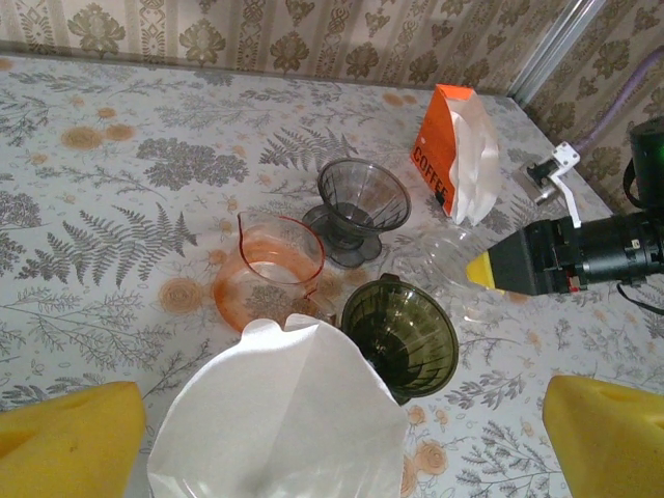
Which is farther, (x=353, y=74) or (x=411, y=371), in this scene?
(x=353, y=74)

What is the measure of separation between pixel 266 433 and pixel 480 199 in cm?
44.5

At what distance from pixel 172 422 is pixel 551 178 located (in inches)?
14.12

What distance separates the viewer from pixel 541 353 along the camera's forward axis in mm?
480

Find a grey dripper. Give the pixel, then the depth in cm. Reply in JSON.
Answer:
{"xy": [362, 202], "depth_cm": 47.9}

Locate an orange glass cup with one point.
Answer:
(270, 265)

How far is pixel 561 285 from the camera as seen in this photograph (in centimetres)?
35.1

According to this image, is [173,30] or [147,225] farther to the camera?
[173,30]

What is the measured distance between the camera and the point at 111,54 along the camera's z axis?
585 millimetres

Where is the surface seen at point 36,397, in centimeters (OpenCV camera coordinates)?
(-22.7, 11.2, 30.3)

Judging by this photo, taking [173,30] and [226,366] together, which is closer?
[226,366]

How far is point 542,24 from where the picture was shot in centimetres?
81.5

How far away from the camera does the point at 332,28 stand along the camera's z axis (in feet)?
2.205

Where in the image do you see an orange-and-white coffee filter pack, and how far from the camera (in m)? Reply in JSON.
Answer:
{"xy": [457, 156], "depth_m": 0.523}

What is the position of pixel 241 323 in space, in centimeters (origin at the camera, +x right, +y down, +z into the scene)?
(-8.9, 7.0, 38.3)

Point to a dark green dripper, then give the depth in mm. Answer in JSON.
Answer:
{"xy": [403, 334], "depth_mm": 392}

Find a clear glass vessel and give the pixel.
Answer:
[446, 255]

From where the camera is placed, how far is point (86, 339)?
0.338 meters

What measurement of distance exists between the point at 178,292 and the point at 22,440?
332mm

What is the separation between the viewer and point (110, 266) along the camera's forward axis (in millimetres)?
383

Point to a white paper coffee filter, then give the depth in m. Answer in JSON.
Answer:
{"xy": [280, 415], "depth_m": 0.205}

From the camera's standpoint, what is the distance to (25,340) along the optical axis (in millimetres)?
323

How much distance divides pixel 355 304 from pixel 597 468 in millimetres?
283
